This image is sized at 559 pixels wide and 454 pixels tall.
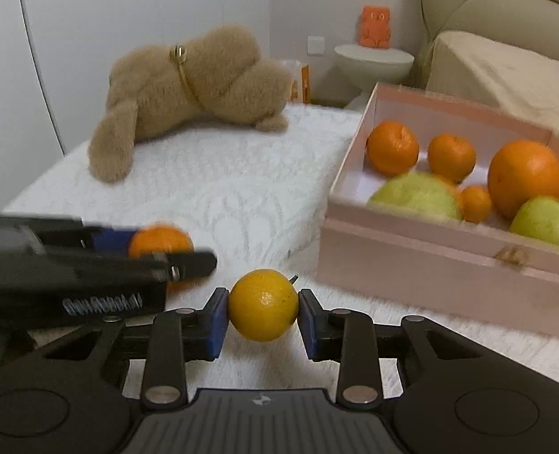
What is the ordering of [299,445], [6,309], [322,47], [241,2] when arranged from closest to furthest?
[299,445]
[6,309]
[241,2]
[322,47]

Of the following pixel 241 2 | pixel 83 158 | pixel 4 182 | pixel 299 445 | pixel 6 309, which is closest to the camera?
pixel 299 445

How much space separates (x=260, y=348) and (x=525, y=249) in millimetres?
150

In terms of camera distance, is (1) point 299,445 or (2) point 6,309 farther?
(2) point 6,309

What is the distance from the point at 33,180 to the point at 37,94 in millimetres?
169

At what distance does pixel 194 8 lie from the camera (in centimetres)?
86.5

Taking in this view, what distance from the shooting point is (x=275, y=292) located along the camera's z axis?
0.127 meters

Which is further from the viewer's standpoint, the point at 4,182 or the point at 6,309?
the point at 4,182

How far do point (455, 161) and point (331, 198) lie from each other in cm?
16.7

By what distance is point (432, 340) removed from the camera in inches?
3.18

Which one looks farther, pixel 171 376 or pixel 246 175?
pixel 246 175

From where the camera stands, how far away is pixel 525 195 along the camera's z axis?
0.202 metres

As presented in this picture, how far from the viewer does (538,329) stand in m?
0.158

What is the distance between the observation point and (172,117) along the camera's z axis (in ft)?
1.114

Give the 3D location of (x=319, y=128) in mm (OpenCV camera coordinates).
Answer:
(46, -111, 366)

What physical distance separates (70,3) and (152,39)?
29.5cm

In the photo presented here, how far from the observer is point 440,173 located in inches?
10.82

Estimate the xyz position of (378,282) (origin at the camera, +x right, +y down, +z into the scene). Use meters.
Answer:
(0.057, 0.032, 0.185)

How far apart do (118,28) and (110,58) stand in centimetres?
7.8

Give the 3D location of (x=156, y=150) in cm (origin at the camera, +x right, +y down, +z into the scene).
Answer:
(-13.4, -8.3, 34.3)

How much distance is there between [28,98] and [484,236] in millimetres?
684

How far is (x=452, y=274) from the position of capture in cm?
16.0

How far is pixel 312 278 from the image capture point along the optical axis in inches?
8.27
